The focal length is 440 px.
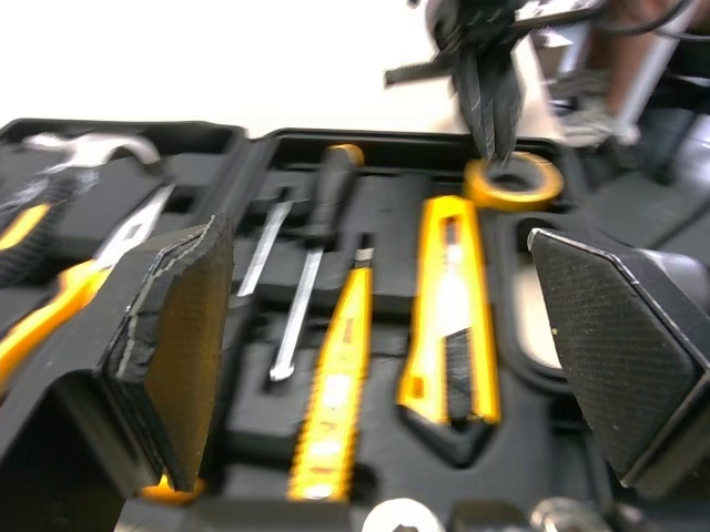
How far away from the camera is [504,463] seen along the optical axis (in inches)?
5.97

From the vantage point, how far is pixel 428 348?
183 millimetres

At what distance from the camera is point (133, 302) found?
62 mm

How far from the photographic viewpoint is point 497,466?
0.496ft

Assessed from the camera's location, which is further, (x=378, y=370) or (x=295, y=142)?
(x=295, y=142)

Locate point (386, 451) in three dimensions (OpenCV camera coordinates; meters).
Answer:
(0.012, 0.068, 0.157)

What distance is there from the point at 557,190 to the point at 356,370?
0.495 feet

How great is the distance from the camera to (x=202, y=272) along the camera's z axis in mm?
76

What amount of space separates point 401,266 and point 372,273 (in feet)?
0.048

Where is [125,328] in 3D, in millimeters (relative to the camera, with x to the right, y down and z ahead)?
(-31, 9, 59)

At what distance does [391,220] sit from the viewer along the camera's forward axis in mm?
239

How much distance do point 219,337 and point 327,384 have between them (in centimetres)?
9.6

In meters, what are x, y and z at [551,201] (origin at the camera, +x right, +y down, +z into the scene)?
(0.107, -0.034, 0.236)

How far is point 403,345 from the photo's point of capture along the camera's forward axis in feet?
0.635

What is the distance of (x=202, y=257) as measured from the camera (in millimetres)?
75

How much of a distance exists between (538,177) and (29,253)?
279 millimetres

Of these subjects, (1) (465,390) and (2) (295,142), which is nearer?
(1) (465,390)

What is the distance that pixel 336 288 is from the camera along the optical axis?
8.17 inches

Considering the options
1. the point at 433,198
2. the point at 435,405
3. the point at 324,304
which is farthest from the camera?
the point at 433,198

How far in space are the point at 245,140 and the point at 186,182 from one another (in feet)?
0.162

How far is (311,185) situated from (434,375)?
139mm

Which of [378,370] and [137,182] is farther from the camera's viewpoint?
[137,182]

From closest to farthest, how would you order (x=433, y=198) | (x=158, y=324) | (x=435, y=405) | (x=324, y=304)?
(x=158, y=324)
(x=435, y=405)
(x=324, y=304)
(x=433, y=198)
